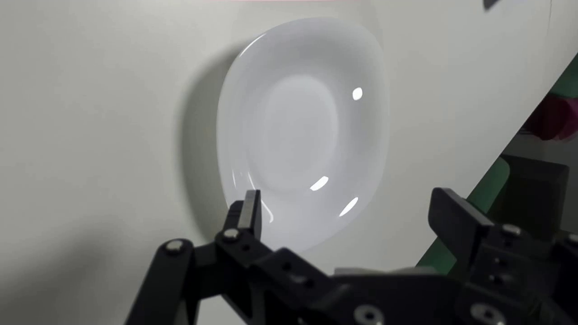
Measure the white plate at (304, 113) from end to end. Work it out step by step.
Physical size ≈ 21.3 cm
Opposite edges: (302, 19), (302, 250)
Apparent size = 250 − 19 = 231 px
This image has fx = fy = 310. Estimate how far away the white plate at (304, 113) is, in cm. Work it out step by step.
Depth = focal length × physical size / apparent size = 310 × 21.3 / 231 = 28.6 cm
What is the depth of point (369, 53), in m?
0.303
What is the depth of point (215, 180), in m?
0.268
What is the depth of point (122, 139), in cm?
21.5
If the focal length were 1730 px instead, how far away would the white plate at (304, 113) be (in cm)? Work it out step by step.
Depth = focal length × physical size / apparent size = 1730 × 21.3 / 231 = 159.5 cm
